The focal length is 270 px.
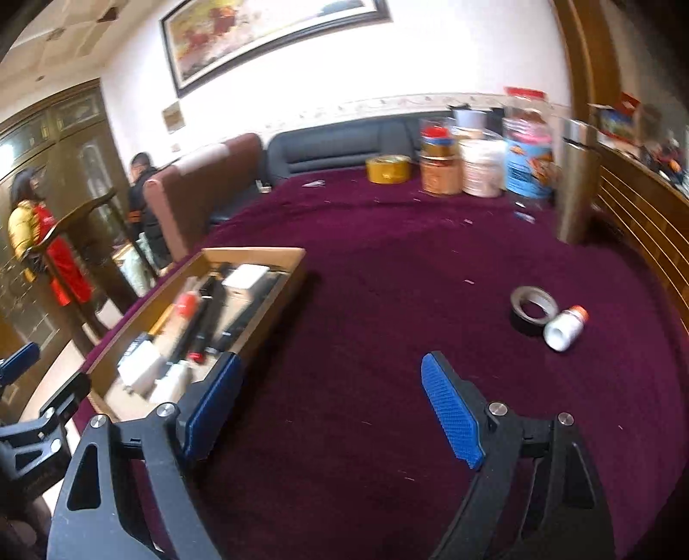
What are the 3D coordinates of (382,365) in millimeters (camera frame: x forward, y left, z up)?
(218, -44, -71)

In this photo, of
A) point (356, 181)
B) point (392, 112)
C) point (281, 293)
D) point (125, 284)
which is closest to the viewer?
point (281, 293)

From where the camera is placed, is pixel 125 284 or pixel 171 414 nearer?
pixel 171 414

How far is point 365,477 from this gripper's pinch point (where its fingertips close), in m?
0.099

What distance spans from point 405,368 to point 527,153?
415 mm

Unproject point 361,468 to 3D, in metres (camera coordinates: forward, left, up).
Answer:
(0.150, -0.021, -0.128)

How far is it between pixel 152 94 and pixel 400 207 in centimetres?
279.9

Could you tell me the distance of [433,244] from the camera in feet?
1.135

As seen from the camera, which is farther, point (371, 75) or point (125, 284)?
point (371, 75)

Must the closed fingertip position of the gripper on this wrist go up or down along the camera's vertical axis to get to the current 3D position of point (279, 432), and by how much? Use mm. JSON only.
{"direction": "down", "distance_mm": 81}

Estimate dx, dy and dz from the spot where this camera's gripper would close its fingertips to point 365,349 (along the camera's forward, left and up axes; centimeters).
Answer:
(10.6, -3.1, -2.4)

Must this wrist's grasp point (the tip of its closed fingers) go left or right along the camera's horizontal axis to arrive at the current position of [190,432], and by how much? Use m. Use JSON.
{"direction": "left", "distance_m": 0.042}

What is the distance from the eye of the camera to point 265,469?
0.518ft

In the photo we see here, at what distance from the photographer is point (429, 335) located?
231 mm

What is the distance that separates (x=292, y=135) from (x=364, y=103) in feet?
1.698

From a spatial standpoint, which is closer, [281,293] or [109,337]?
[281,293]

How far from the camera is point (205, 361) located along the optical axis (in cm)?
25.2

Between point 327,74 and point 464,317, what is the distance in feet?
5.826

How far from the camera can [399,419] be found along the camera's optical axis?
174 millimetres

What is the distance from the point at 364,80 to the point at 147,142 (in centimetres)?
227.4

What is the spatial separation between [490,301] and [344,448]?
20.2cm

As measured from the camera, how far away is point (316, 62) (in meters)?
1.289

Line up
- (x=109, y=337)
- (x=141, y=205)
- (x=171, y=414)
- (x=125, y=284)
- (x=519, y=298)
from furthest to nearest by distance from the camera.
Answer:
(x=141, y=205) > (x=125, y=284) > (x=109, y=337) > (x=519, y=298) > (x=171, y=414)

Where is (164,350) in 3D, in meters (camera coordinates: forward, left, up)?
(0.279, 0.208, -0.085)

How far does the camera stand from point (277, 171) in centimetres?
159.6

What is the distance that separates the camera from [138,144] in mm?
2065

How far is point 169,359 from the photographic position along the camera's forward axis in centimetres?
24.6
